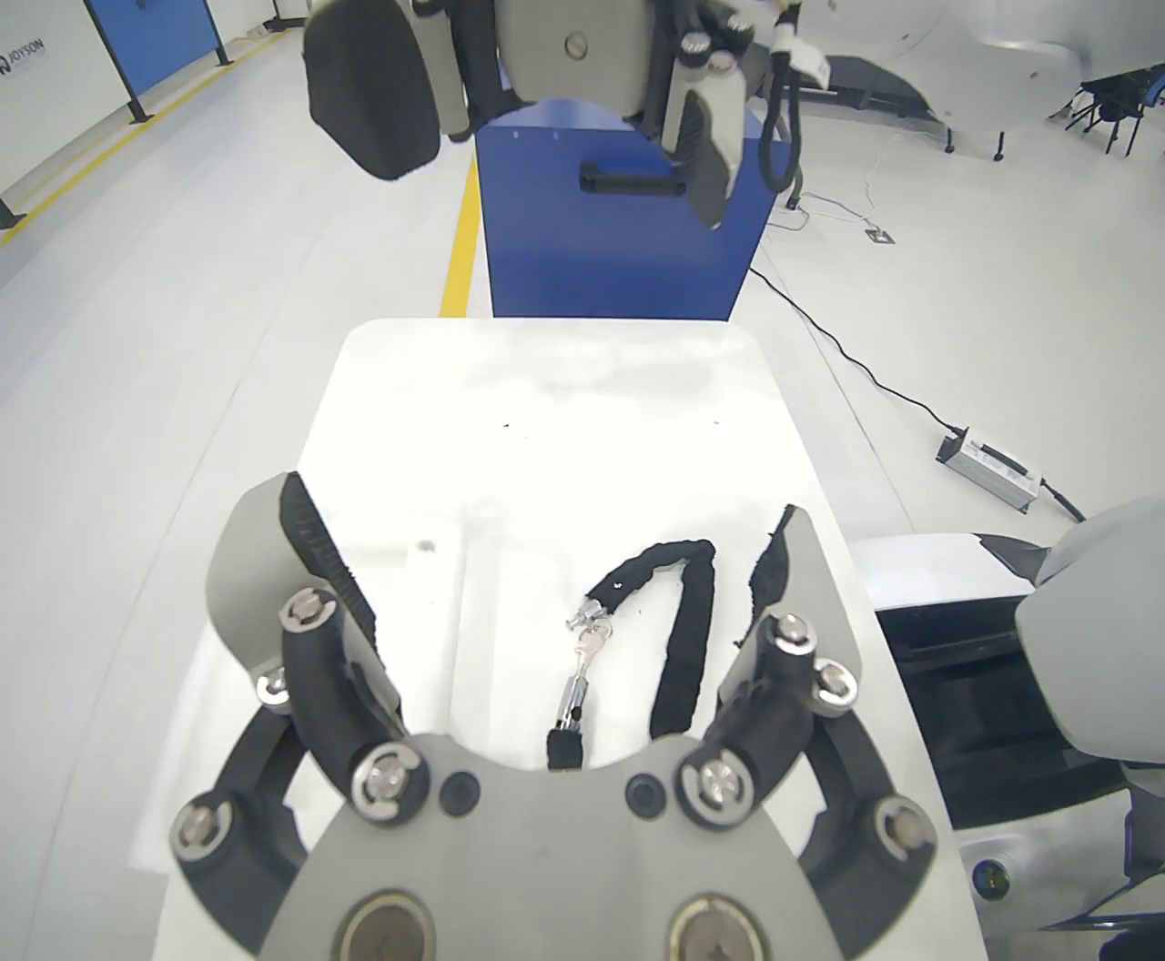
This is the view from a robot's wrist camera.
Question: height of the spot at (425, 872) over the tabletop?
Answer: 33.3 cm.

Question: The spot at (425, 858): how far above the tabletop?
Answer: 33.2 cm.

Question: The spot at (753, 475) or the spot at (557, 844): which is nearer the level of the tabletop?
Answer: The spot at (753, 475).

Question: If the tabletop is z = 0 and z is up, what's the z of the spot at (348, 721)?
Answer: 32.3 cm.

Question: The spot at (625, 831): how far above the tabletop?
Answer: 33.2 cm.

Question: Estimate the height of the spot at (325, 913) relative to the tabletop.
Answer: 33.4 cm.

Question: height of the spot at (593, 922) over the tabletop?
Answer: 33.5 cm.

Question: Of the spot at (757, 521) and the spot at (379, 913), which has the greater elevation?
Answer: The spot at (379, 913).

